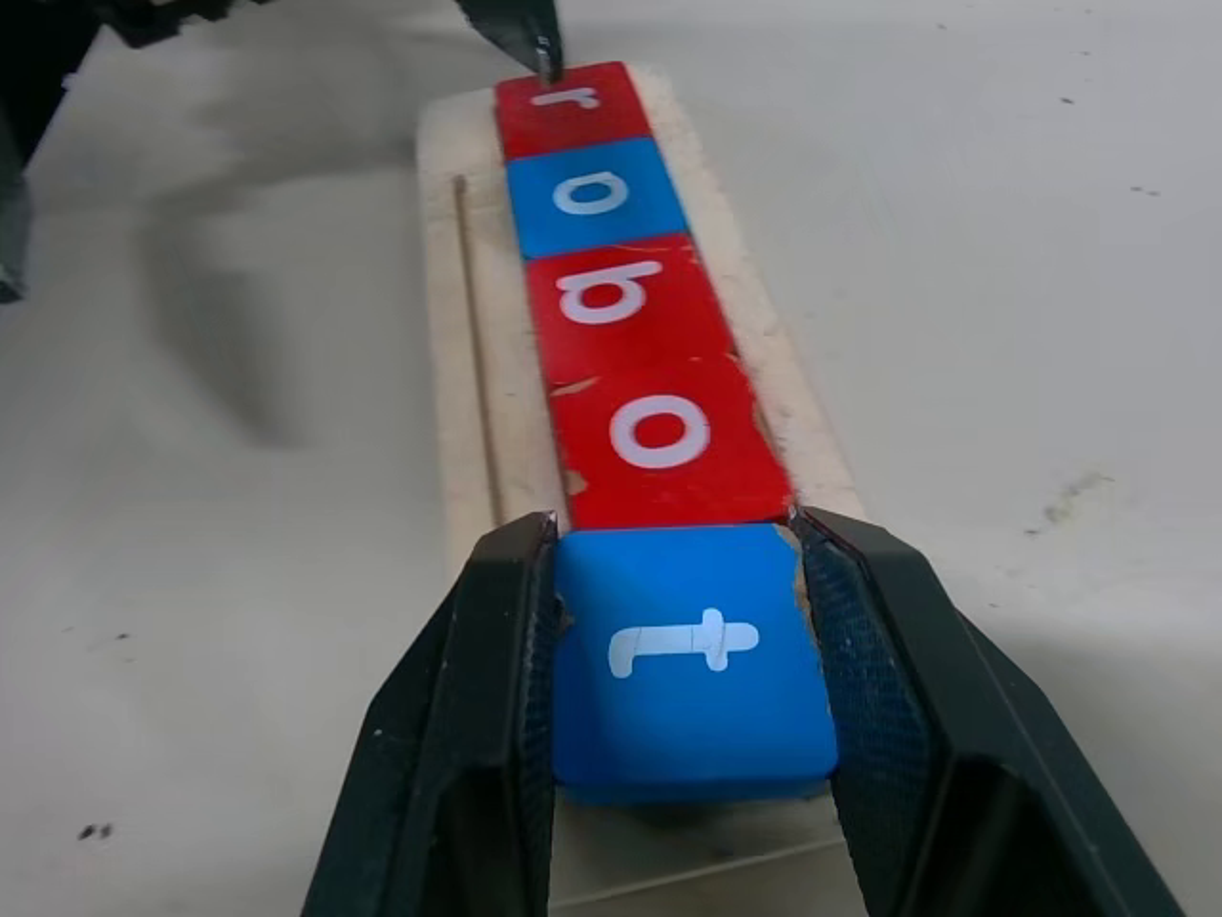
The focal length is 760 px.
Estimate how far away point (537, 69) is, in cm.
11.2
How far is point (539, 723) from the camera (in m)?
0.071
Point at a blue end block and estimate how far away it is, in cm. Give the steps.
Pixel: (690, 679)
Edges: (686, 529), (696, 800)
Size in pixels = √((696 - 686)² + (800 - 529)²) = 271 px
Physical size ≈ 3.1 cm
Depth = focal length · physical size / size in pixels = 760 · 3.1 / 271 = 8.7 cm
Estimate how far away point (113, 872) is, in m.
0.095
